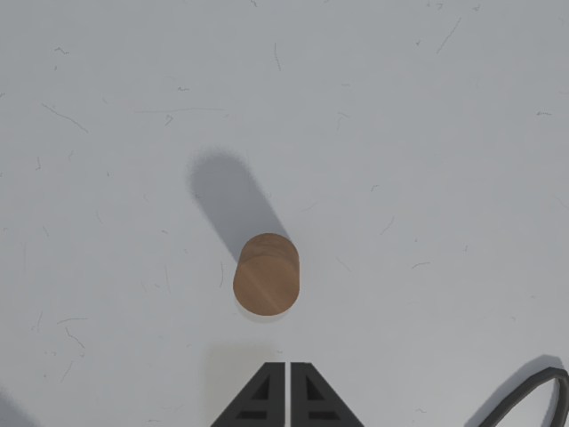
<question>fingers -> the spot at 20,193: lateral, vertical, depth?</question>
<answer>Left by 13.2cm, up by 1.1cm, forward by 13.7cm.</answer>
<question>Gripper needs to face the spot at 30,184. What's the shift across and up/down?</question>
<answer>Left by 12.6cm, up by 1.6cm.</answer>
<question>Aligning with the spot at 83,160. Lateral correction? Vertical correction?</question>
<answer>Left by 9.9cm, up by 2.8cm.</answer>
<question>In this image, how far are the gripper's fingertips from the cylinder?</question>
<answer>11.2cm.</answer>
